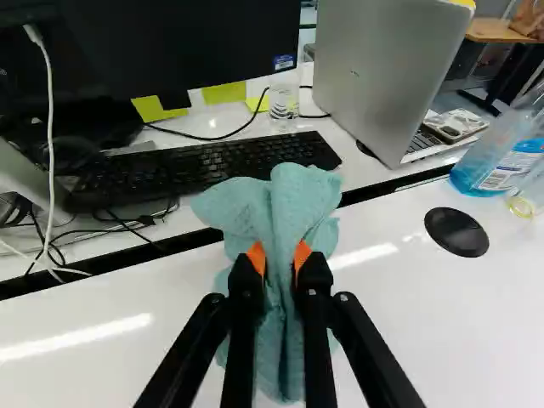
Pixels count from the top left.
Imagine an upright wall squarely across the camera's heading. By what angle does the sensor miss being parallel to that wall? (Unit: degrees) 51°
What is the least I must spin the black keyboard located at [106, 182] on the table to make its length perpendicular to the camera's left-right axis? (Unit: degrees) 78°
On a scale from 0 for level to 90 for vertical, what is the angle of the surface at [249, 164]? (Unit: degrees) 5°
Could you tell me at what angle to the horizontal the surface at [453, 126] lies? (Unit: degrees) 2°
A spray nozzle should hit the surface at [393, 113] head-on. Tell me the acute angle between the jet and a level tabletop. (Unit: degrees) 5°
